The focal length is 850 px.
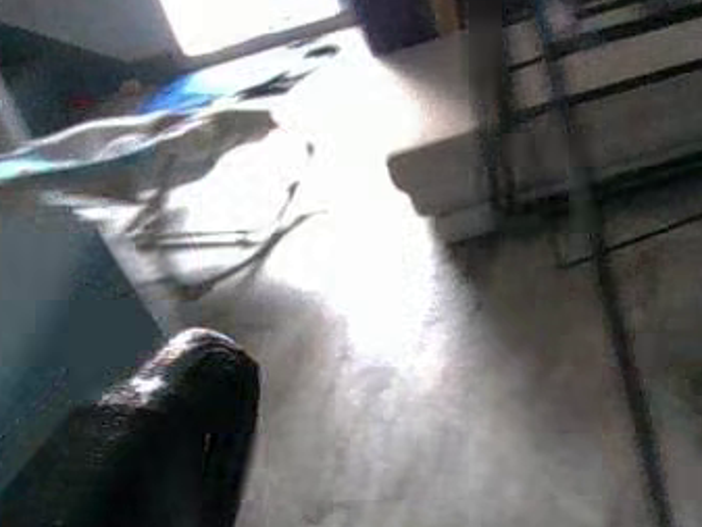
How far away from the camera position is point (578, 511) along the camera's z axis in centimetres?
94.3

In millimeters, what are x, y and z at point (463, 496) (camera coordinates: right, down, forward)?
(138, 288, 1017)

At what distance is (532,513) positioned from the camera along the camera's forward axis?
0.96 meters

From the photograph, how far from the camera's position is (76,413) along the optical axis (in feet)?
0.26

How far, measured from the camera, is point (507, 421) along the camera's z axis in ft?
3.65

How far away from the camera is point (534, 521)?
95.1cm

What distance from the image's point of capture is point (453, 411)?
1.16 meters

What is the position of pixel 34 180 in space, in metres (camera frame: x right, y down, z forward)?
(-0.500, -0.130, 1.459)

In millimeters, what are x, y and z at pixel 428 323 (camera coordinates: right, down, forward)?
(126, 98, 1356)

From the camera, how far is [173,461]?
0.252ft

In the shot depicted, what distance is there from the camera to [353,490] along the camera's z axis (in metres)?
1.09

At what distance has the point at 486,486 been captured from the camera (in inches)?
40.25
